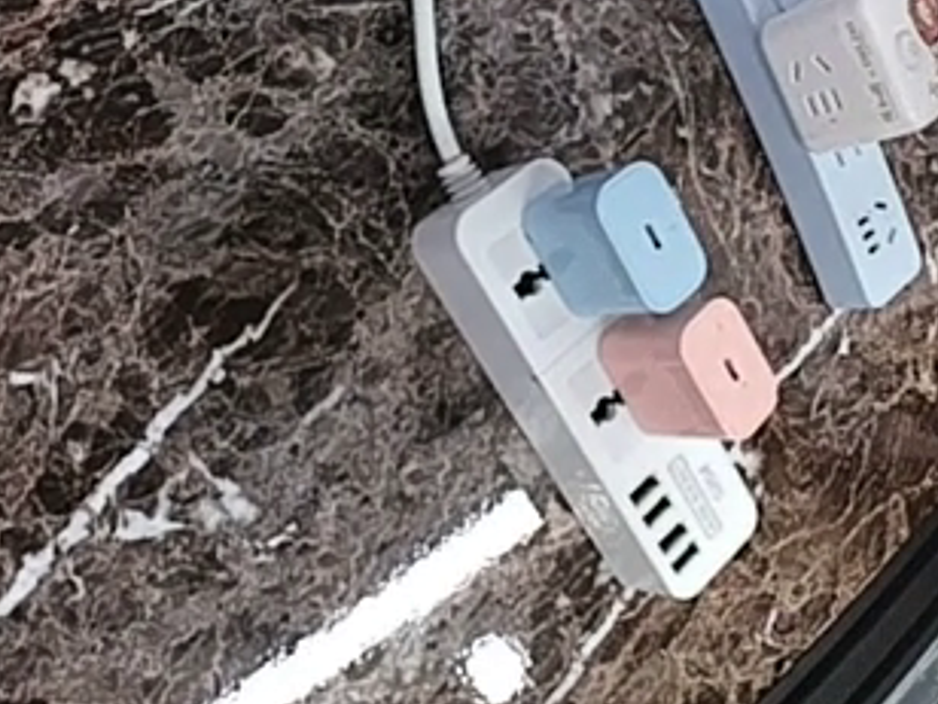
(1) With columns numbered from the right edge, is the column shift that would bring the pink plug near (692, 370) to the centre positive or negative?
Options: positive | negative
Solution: positive
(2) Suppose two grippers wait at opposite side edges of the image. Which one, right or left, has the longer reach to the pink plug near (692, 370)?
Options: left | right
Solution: left
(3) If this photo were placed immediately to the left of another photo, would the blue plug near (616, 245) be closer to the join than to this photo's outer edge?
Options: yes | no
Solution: yes
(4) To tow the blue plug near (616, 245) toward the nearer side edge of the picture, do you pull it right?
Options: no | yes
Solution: yes
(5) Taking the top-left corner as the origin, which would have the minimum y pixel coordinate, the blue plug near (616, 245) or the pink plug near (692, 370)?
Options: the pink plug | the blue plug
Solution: the blue plug
